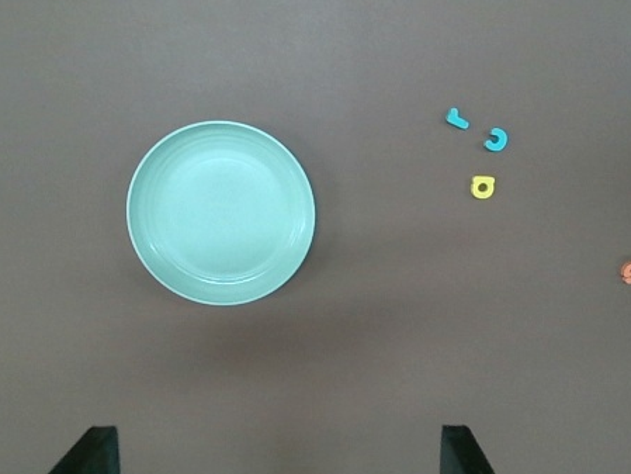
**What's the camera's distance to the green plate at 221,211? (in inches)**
The green plate at 221,211 sits about 23.5 in away.

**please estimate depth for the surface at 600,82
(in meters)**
Close to 0.596 m.

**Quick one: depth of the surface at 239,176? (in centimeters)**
59.0 cm, roughly.

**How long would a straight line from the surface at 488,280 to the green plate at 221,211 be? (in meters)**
Approximately 0.317 m.

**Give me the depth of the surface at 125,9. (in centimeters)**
Somewhere near 55.4 cm.

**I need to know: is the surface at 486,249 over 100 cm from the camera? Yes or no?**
No

